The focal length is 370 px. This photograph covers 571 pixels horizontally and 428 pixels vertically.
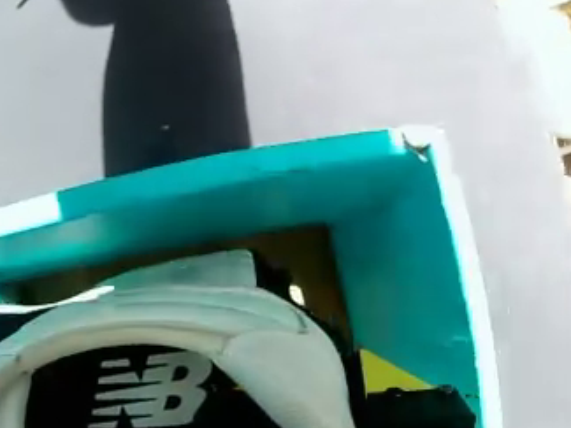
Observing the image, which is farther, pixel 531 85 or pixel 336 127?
pixel 531 85

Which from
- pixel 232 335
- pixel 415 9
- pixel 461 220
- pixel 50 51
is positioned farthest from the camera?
pixel 415 9

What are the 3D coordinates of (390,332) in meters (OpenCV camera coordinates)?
(0.047, 0.055, 0.159)

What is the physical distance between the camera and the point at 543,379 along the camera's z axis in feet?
0.809

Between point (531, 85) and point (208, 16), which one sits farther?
point (531, 85)

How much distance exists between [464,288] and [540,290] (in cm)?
23.0

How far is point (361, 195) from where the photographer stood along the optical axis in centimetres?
14.4

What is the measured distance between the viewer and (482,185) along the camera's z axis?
25.5 centimetres

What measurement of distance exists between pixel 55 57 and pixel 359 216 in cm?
24.8

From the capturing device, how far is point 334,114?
24.5cm

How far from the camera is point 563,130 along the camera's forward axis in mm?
658

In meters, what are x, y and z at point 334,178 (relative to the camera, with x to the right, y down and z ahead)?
(0.015, -0.011, 0.109)

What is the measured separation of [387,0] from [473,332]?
273mm

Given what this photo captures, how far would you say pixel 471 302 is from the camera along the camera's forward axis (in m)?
0.095

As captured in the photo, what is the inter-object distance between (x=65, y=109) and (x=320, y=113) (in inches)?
7.13

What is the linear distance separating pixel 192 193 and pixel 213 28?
7.83 inches

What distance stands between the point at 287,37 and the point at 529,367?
0.331 metres

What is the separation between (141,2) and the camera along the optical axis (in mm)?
237

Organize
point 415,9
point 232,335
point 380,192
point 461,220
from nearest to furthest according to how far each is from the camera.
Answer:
1. point 232,335
2. point 461,220
3. point 380,192
4. point 415,9

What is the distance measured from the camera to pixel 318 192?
12.7 centimetres

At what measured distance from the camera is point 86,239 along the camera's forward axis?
0.119 meters

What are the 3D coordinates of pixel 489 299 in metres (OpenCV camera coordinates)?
(0.153, 0.066, 0.246)

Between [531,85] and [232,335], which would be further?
[531,85]
